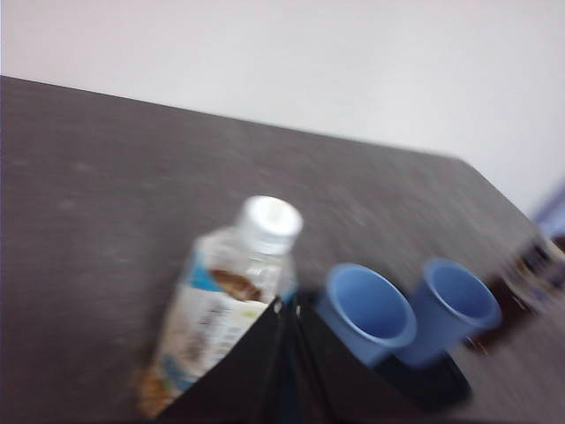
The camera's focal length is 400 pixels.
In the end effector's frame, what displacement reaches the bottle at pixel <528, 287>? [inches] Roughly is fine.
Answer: right: 10, down: 6, forward: 11
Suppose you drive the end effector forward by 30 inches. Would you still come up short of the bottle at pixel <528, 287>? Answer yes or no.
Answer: No.
